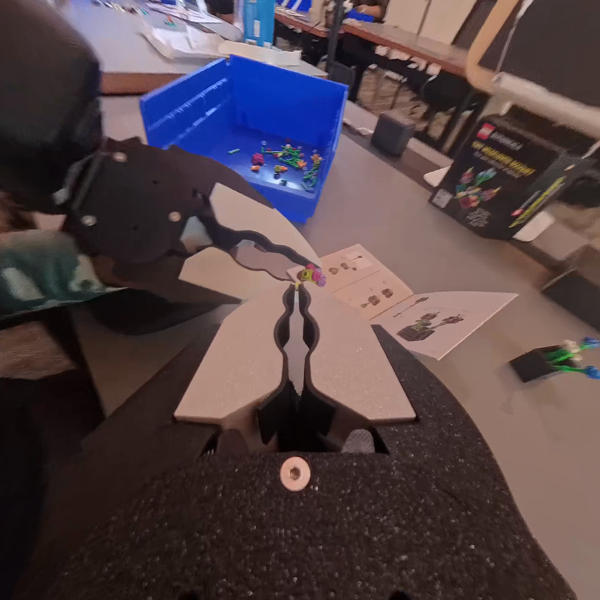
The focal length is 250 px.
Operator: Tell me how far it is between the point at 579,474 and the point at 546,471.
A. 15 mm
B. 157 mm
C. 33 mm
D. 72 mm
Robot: C.
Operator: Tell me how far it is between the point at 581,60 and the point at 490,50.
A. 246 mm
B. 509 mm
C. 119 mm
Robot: C.
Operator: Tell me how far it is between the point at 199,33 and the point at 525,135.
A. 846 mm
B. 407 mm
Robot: A.
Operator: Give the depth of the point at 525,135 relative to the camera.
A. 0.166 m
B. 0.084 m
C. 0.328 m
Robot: C.
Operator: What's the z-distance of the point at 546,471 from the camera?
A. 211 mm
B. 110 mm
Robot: A.
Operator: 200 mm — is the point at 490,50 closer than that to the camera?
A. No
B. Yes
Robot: A.
